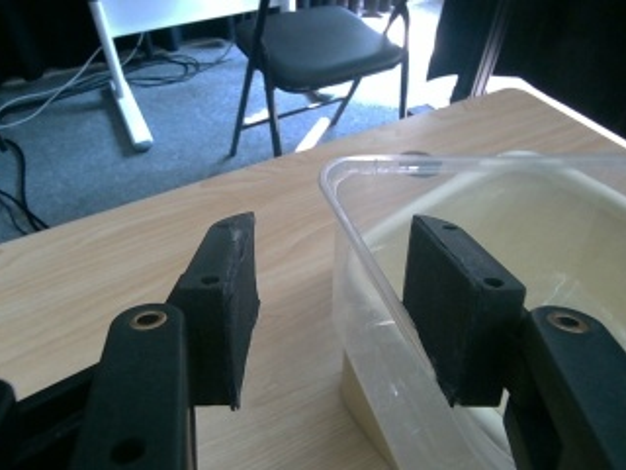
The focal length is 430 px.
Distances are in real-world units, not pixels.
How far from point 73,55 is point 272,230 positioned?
1.895m

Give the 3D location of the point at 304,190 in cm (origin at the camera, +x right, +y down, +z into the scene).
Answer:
(-1.0, -4.7, 45.6)

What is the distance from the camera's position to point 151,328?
0.067 meters

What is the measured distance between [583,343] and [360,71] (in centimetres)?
108.4

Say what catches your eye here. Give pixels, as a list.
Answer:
- clear plastic tub [507, 196]

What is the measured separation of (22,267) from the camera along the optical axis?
0.372 metres

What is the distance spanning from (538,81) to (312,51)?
86.8 cm

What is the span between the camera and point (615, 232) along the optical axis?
241 millimetres

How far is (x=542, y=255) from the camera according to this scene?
10.93 inches

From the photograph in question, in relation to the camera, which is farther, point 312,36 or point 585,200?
point 312,36

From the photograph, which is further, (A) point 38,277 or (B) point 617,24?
(B) point 617,24

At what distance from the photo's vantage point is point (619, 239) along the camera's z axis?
0.242 metres

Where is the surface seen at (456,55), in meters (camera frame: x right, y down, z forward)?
(0.480, -0.601, 1.443)

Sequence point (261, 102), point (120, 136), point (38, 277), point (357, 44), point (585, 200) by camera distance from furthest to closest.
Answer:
point (261, 102), point (120, 136), point (357, 44), point (38, 277), point (585, 200)

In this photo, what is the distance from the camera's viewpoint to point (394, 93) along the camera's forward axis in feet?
5.693

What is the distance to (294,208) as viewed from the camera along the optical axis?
1.437 ft

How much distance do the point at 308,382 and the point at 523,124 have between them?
1.472ft

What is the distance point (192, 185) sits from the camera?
45.5cm
